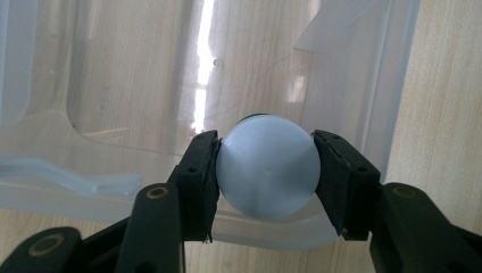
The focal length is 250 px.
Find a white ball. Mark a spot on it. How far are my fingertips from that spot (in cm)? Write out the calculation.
Where the fingertips would meet: at (262, 153), depth: about 11.4 cm
White ball: at (268, 167), depth: about 8.9 cm
Ahead = object depth - fingertip depth = 8.9 - 11.4 = -2.5 cm
Right of the fingertips: about 0.0 cm
Down from the fingertips: about 0.4 cm
Straight-line distance = sqrt(ahead^2 + right^2 + down^2) = sqrt((-2.5)^2 + 0.0^2 + 0.4^2) = 2.5 cm
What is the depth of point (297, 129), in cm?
9.1
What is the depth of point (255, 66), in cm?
17.9
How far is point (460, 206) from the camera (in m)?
0.190
